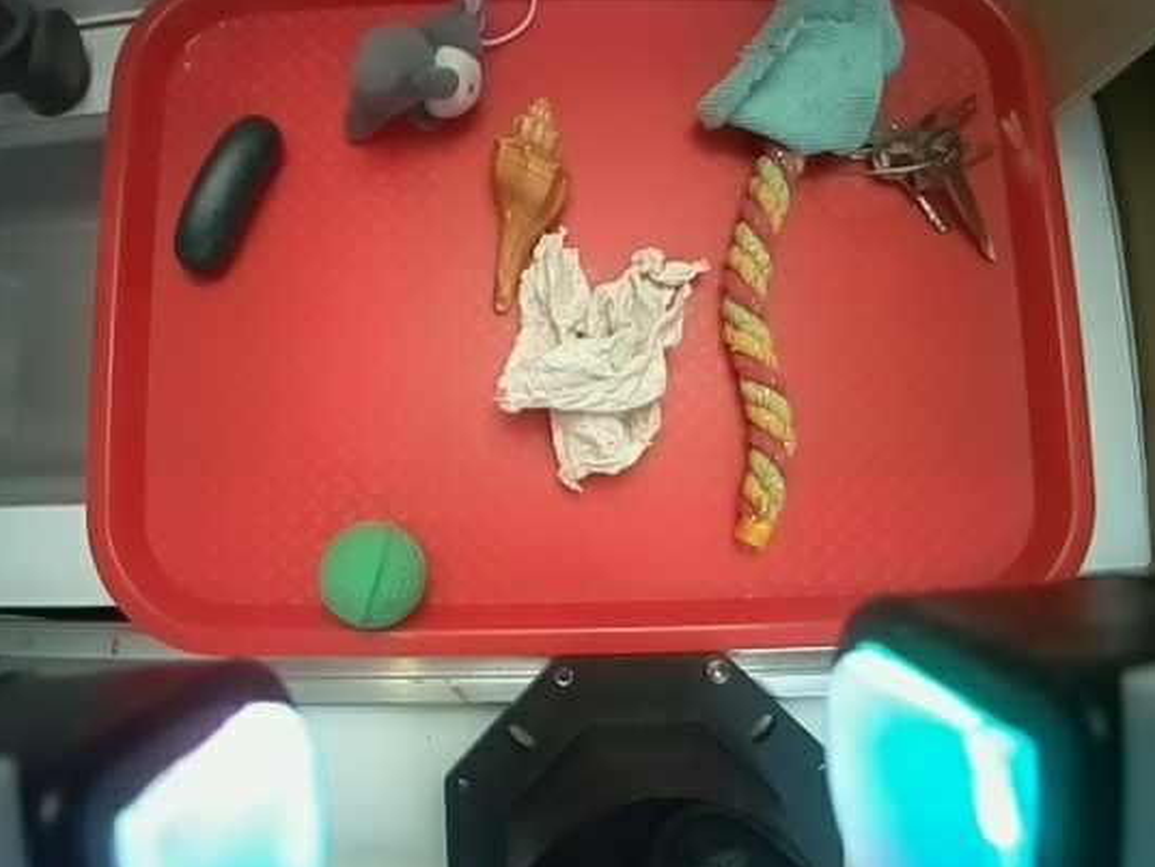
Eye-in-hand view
| gripper opening for the ball located at <373, 574> | 4 cm. |
| gripper opening for the dark teal smooth oblong capsule located at <229, 193> | 3 cm. |
| length of the dark teal smooth oblong capsule located at <229, 193> | 8 cm. |
| the grey sink basin located at <1, 337> depth | 32 cm. |
| 3D distance between the grey plush toy located at <416, 70> and the dark teal smooth oblong capsule located at <229, 193> | 10 cm. |
